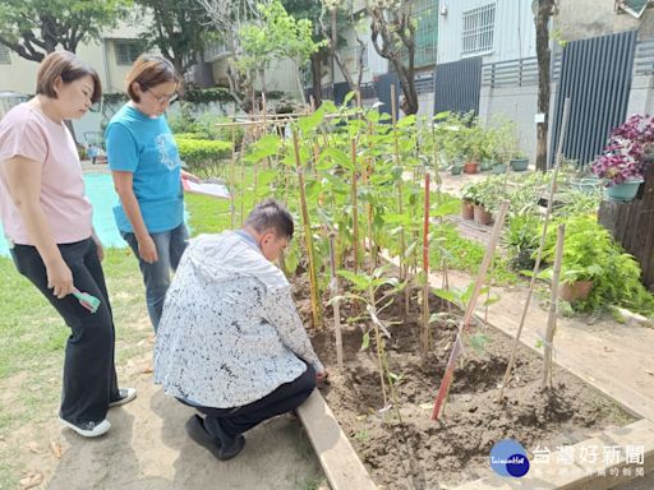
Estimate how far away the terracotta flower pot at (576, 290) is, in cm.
321.3
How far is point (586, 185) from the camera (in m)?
5.52
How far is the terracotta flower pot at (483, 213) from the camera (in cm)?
538.3
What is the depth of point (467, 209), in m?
5.63
